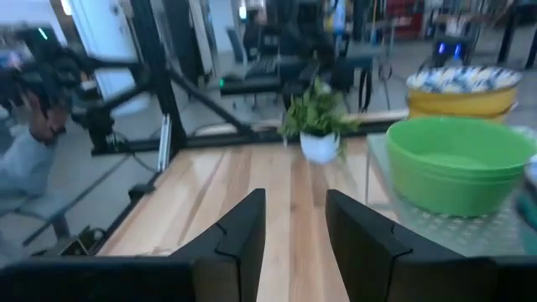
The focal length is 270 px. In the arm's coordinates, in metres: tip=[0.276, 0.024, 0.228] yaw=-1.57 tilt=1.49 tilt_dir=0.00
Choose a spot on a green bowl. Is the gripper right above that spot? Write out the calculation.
Green bowl: pixel (466, 148)
Where the gripper would land: below the image
Gap right in the image ≈ 0.200 m
Gap up in the image ≈ 0.180 m
Image right, in the arm's axes = (cos(yaw), sin(yaw)) = (cos(-1.57), sin(-1.57)) = (0.001, -1.000)
Image up, in the arm's axes = (-sin(yaw), cos(yaw)) = (1.000, 0.001)
Move = gap right · image right + gap up · image up = 0.200 · (0.001, -1.000) + 0.180 · (1.000, 0.001) = (0.180, -0.200) m
Target = tip + move = (0.276, 0.024) + (0.180, -0.200) = (0.456, -0.176) m
Length of the move = √(0.180² + (-0.200)²) = 0.269 m
Lined up (within 0.02 m)? 0.269 ≥ 0.02, so no
